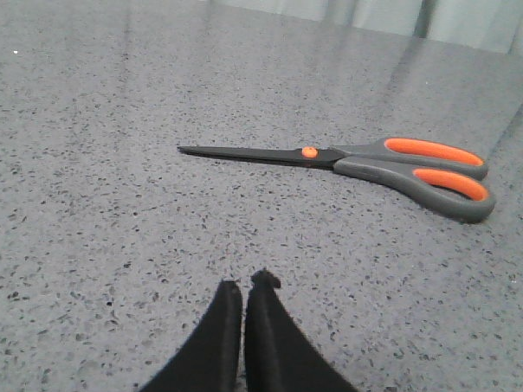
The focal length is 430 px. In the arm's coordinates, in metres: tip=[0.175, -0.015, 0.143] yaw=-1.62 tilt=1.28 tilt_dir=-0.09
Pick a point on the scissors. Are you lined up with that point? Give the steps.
Scissors: at (414, 166)
Going straight down, the gripper lands at: (223, 389)
Gap right in the picture: about 0.113 m
Gap up in the picture: about 0.150 m
Picture right, in the arm's axes = (cos(yaw), sin(yaw)) = (cos(-1.62), sin(-1.62)) = (-0.049, -0.999)
Picture up, in the arm's axes = (-sin(yaw), cos(yaw)) = (0.999, -0.049)
Move = gap right * picture right + gap up * picture up = 0.113 * (-0.049, -0.999) + 0.150 * (0.999, -0.049) = (0.144, -0.120) m
Target = tip + move = (0.175, -0.015) + (0.144, -0.120) = (0.319, -0.135) m
Distance to move = sqrt(0.144^2 + (-0.120)^2) = 0.187 m
Lined up (within 0.02 m)? 0.187 >= 0.02, so no
